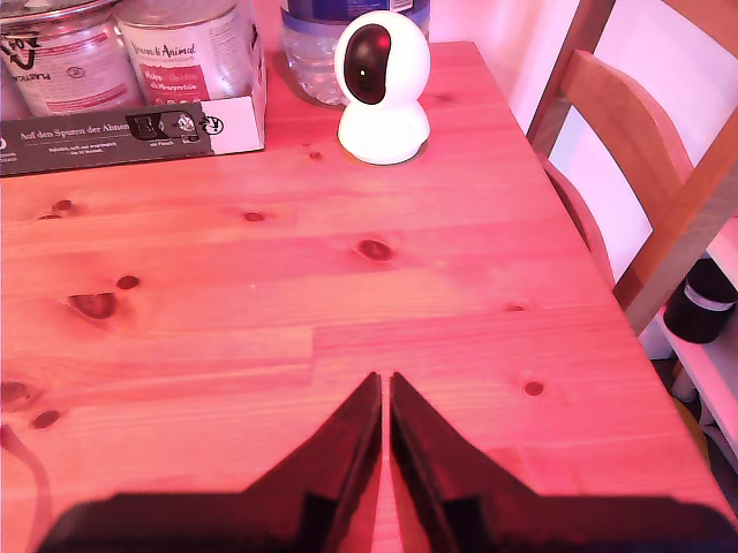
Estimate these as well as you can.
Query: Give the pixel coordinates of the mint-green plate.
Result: no mint-green plate in view
